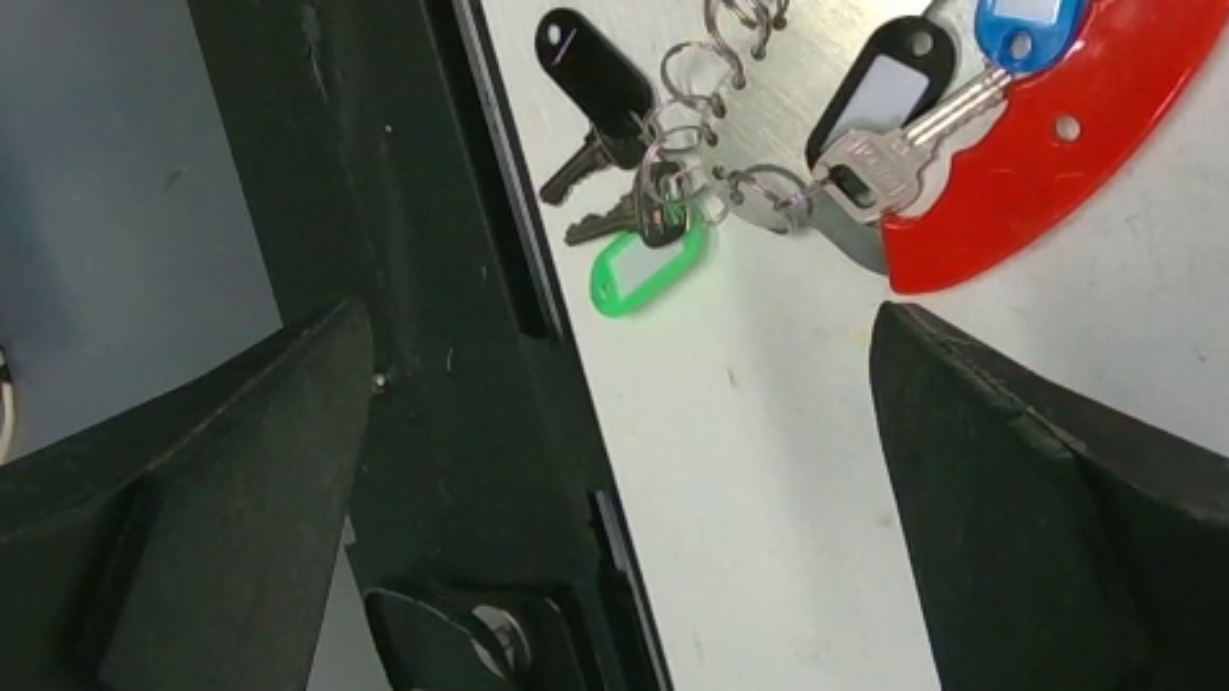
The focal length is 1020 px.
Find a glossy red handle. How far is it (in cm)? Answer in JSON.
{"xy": [1148, 34], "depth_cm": 21.0}
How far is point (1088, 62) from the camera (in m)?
0.22
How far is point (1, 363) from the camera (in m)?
0.60
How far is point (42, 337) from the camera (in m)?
0.57
